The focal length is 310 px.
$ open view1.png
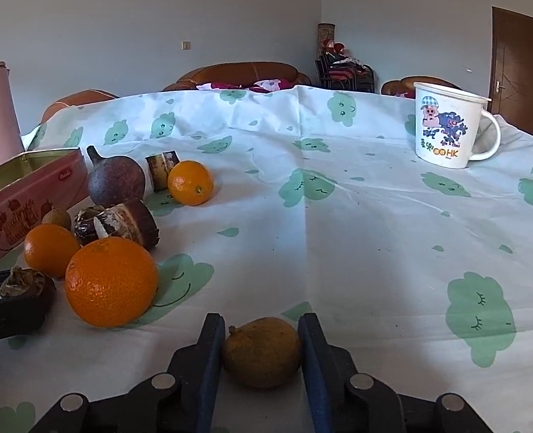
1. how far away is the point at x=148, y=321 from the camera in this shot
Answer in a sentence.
It's roughly 13.2 centimeters from the lens.
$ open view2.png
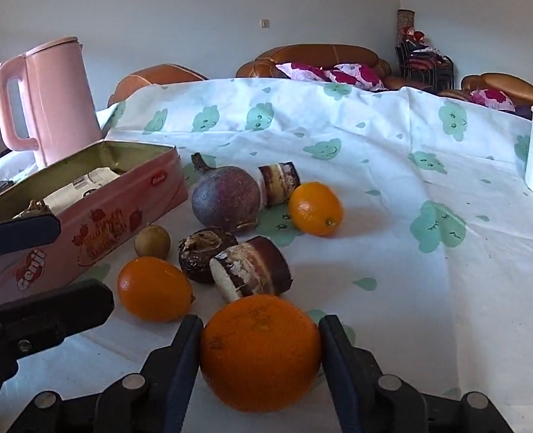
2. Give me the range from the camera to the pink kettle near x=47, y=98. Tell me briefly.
Close to 38.9 centimeters.
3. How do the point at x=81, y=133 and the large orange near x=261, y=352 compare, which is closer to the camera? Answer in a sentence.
I'd say the large orange near x=261, y=352.
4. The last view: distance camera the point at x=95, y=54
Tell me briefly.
Estimated at 188.3 centimeters.
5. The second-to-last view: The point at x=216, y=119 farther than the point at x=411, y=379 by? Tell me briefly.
About 36.3 centimeters further away.
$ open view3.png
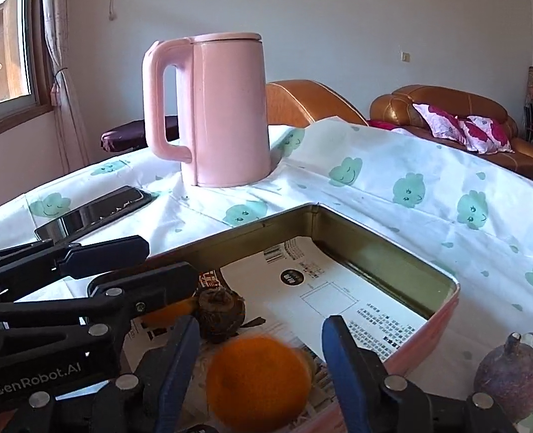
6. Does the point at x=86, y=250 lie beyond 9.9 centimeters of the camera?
Yes.
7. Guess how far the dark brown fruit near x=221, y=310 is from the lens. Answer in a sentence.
The camera is 18.6 centimeters from the dark brown fruit near x=221, y=310.
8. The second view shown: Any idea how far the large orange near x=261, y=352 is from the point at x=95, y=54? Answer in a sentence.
It's about 257.8 centimeters.
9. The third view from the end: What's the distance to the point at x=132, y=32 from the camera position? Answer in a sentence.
It's 221.7 centimeters away.
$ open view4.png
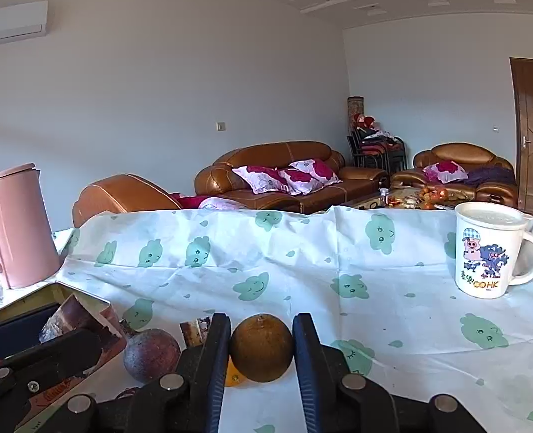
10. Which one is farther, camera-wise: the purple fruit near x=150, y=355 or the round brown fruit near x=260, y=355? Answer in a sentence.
It's the purple fruit.
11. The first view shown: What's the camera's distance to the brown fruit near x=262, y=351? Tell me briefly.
Roughly 9.3 centimeters from the viewpoint.
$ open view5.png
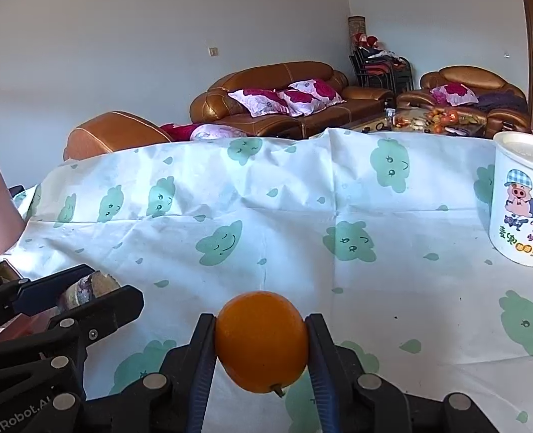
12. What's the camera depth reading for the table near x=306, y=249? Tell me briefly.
Roughly 25.4 centimeters from the viewpoint.
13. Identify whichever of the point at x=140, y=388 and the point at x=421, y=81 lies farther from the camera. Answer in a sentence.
It would be the point at x=421, y=81.
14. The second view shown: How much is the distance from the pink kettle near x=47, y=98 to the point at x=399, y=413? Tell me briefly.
Around 57.0 centimeters, point to point.
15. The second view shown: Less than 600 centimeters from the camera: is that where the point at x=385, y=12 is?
Yes.
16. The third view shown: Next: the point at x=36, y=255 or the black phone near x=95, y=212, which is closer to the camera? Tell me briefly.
Closer: the point at x=36, y=255
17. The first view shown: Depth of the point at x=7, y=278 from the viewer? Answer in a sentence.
It's roughly 12.3 centimeters from the lens.
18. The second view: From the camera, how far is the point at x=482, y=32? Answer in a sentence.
It's 276.1 centimeters away.
